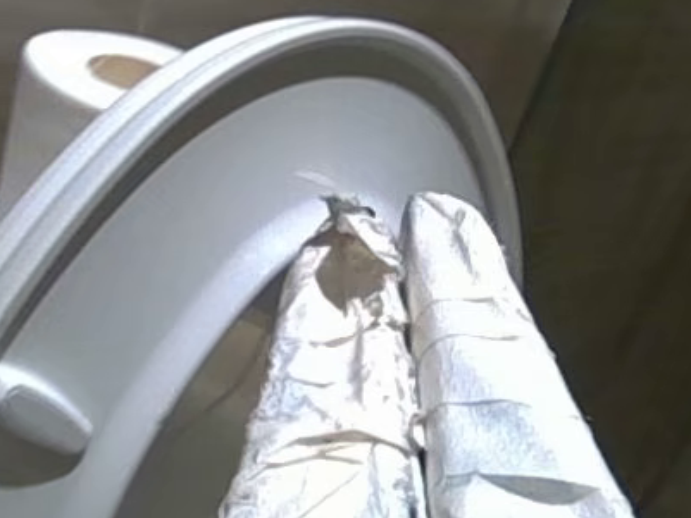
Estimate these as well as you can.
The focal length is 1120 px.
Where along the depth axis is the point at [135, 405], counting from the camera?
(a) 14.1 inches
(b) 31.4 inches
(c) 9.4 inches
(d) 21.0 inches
(a) 14.1 inches
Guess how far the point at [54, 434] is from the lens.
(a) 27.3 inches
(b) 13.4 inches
(b) 13.4 inches
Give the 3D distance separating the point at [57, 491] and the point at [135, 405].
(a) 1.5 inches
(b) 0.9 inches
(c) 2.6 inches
(a) 1.5 inches
